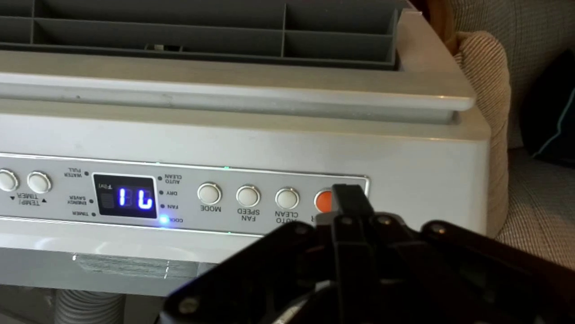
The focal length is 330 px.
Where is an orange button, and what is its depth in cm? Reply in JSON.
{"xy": [324, 195], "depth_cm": 21.3}
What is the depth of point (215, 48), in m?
0.25
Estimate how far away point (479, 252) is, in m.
0.11
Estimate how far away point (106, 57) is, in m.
0.23
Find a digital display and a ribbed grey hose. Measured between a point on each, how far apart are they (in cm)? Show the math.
Digital display: at (124, 191), depth ≈ 21.9 cm
Ribbed grey hose: at (84, 307), depth ≈ 63.5 cm
Offset in the image plane ≈ 38.3 cm
Depth offset = 63.5 - 21.9 = 41.6 cm
Distance = sqrt(offset in the image plane^2 + depth offset^2) = sqrt(38.3^2 + 41.6^2) = 56.5 cm
